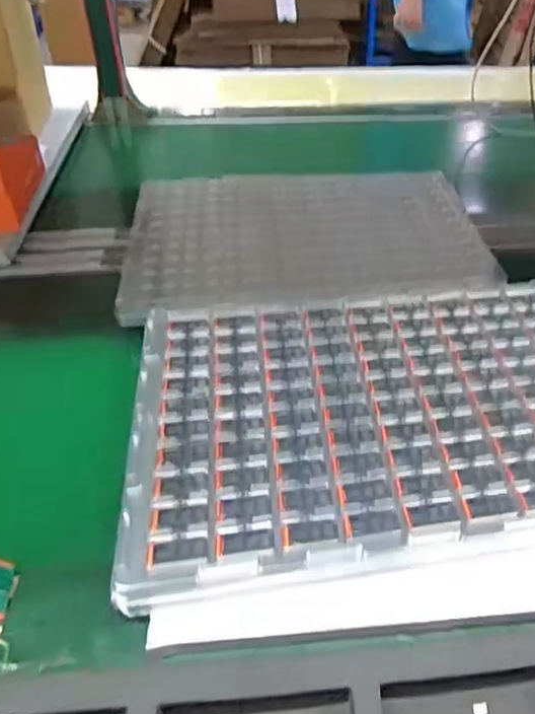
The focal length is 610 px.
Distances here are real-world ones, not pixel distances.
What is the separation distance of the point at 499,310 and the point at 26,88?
33.72 inches

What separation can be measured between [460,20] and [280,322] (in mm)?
1984

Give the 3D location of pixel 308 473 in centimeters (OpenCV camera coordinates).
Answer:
(3.6, 9.1, 51.5)

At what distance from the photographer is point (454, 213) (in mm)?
809

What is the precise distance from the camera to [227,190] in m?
0.903

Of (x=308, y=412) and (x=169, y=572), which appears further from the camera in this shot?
(x=308, y=412)

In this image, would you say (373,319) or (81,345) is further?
(81,345)

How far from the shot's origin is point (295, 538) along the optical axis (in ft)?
1.552

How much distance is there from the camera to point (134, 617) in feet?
1.551

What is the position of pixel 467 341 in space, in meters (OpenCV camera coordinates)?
(0.211, -0.018, 0.621)

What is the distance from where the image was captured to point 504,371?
58.4 cm

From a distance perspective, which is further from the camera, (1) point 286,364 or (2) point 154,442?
(1) point 286,364

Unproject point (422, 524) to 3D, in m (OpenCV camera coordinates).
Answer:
(0.120, 0.125, 0.474)

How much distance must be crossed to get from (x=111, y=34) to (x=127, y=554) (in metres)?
0.950

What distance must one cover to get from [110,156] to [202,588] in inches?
41.30

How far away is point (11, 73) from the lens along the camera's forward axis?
98.7 centimetres

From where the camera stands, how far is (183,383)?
599mm

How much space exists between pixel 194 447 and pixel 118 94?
86.1 cm

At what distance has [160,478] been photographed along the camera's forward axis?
20.51 inches

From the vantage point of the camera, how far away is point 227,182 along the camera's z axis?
36.25 inches

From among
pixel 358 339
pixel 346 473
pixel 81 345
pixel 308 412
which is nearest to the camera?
pixel 346 473

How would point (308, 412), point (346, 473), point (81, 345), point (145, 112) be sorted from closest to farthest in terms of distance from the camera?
point (346, 473) → point (308, 412) → point (81, 345) → point (145, 112)

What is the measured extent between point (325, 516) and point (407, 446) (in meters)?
0.097
